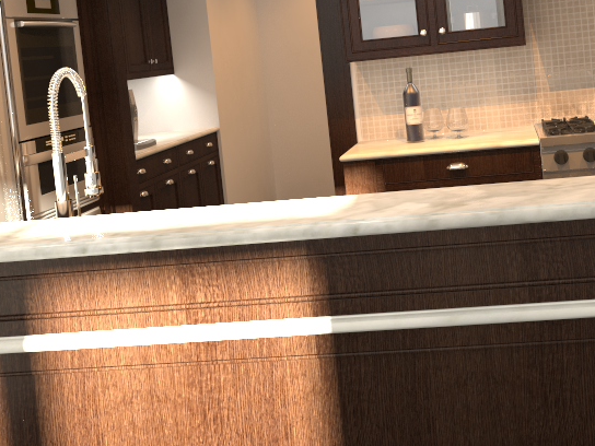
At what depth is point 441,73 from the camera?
5.01 metres

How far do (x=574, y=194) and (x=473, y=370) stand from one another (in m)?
0.39

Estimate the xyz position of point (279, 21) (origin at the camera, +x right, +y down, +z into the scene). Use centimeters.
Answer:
(-17, -183, 867)

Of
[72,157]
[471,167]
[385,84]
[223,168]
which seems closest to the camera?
[72,157]

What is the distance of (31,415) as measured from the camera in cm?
208

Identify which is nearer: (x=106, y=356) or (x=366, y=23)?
(x=106, y=356)

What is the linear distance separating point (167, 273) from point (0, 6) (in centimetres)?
275

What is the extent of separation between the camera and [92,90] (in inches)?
208

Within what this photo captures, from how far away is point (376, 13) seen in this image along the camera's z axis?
4.73 metres

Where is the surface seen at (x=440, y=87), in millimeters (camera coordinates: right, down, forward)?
(752, -708, 5024)

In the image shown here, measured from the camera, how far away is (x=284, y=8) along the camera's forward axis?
8.64 m

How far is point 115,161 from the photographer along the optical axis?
5.46 m

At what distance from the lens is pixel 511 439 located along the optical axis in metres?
1.88

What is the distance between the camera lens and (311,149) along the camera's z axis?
8.85 meters

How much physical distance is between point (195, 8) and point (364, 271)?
5693 mm

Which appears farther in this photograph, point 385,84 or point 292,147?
point 292,147

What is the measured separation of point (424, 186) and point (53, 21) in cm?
203

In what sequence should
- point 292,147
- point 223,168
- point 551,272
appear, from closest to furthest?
point 551,272
point 223,168
point 292,147

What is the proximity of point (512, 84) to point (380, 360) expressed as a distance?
10.9 ft

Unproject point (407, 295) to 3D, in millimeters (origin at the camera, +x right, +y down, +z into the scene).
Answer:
(210, 137, 1861)

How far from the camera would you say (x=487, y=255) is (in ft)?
5.99

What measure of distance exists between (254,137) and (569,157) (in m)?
4.35

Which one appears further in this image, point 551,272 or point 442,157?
point 442,157
